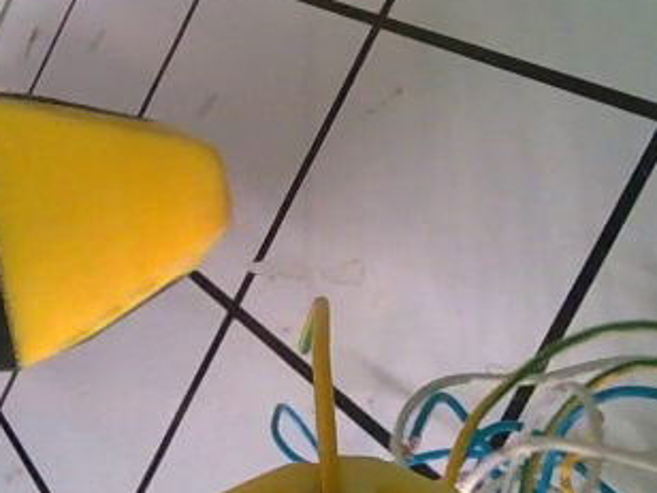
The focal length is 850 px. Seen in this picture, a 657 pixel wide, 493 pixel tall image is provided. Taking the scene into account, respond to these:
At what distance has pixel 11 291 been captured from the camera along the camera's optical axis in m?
0.11

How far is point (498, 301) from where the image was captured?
0.20 metres

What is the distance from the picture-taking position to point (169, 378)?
279mm

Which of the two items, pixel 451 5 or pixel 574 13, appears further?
pixel 451 5

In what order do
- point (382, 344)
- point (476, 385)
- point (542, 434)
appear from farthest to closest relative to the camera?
point (382, 344) > point (476, 385) > point (542, 434)

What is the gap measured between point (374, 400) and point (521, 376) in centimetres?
4.5

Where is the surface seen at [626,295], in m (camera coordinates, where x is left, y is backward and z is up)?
(-0.064, -0.185, -0.011)

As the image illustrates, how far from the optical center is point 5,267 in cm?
10.8

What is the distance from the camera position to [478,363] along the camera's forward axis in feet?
0.67

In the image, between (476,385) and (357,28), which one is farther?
(357,28)

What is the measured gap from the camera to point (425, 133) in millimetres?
233

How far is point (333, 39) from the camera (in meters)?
0.27

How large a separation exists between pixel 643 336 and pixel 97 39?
278mm

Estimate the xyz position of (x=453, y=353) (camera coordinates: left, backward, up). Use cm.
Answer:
(-3.1, -21.0, -2.6)

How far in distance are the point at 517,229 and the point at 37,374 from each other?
21.2cm

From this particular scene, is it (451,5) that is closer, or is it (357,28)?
(451,5)

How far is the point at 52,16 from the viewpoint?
16.03 inches

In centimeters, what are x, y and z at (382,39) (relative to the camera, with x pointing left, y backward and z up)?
(-1.6, -25.2, 6.3)

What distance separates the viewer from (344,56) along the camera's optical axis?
10.31 inches

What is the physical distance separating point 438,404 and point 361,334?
0.104 feet

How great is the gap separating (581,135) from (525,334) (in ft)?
0.16

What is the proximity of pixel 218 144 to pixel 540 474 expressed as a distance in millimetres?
165

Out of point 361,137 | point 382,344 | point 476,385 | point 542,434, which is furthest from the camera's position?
point 361,137
